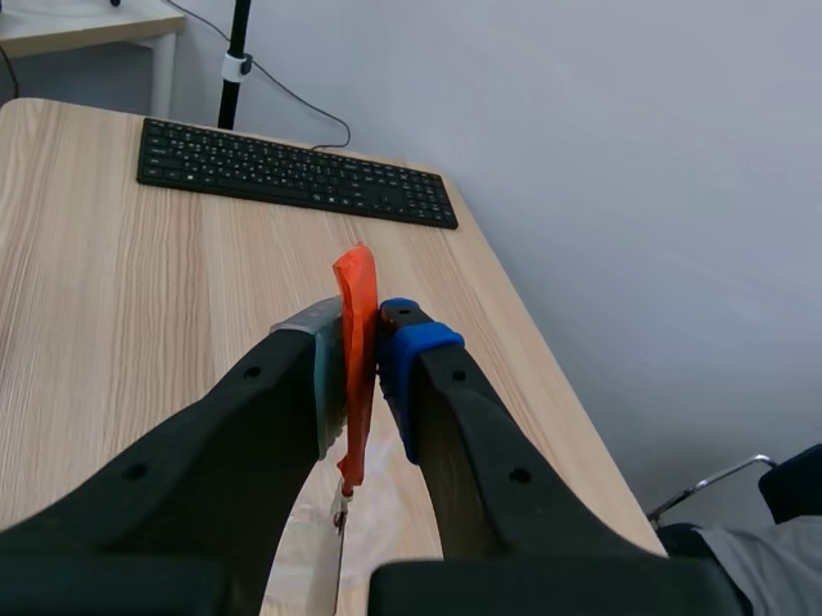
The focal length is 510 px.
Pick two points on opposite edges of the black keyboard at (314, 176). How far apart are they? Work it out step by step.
Real size: about 41.2 cm
Opposite edges: (140, 150), (448, 197)
Size in the image = sqrt((448 - 140)^2 + (197 - 150)^2) = 312 px
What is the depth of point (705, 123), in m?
0.665
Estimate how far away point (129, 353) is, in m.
0.418
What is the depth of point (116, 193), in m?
0.533
